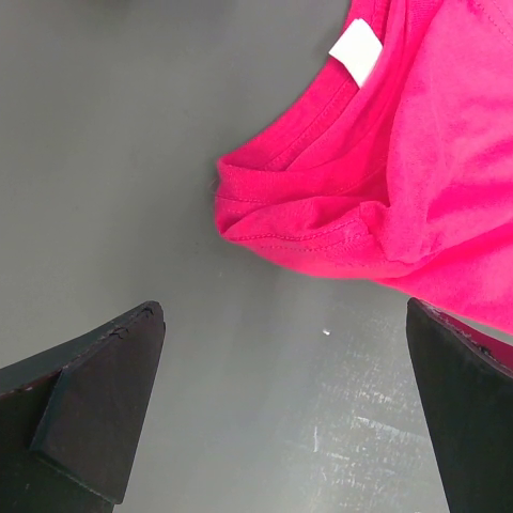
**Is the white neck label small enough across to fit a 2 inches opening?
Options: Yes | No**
Yes

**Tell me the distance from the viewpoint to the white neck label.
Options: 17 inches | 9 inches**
9 inches

